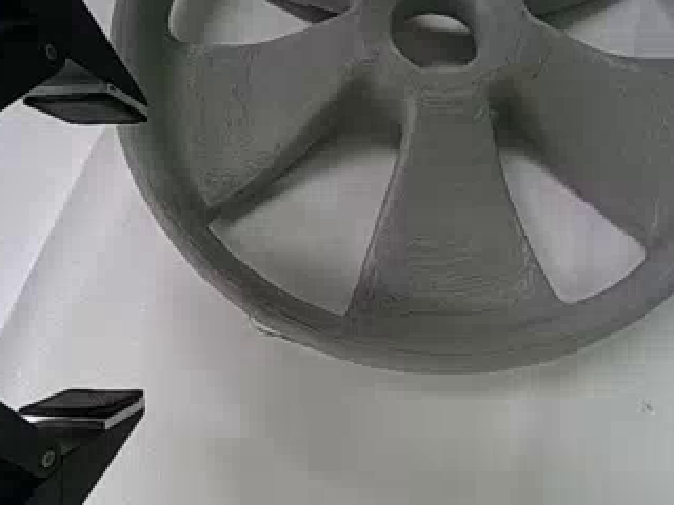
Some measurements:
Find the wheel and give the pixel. (451,243)
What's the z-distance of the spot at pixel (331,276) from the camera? 8.6 inches
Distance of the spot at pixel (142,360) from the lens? 8.6 inches
